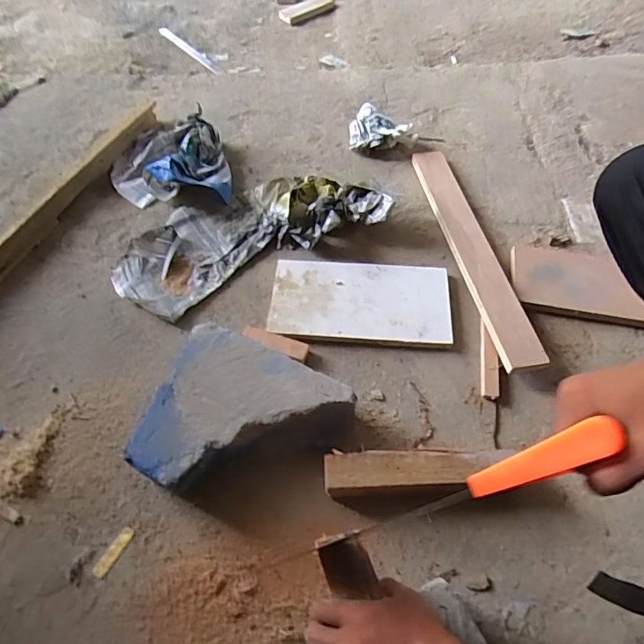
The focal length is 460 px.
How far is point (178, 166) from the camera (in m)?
0.797
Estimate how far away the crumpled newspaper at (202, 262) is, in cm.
75.6
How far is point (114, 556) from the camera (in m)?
0.534
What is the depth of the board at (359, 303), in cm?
70.0
